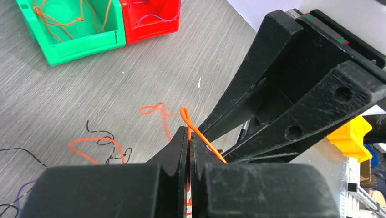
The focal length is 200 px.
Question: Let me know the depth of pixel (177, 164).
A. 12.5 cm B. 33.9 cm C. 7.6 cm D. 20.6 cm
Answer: C

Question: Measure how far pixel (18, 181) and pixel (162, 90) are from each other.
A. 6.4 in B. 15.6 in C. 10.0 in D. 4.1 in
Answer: C

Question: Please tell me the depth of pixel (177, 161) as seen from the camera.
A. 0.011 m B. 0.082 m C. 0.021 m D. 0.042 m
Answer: B

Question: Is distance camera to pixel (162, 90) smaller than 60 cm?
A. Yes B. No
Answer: A

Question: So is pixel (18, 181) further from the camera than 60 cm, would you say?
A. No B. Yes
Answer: A

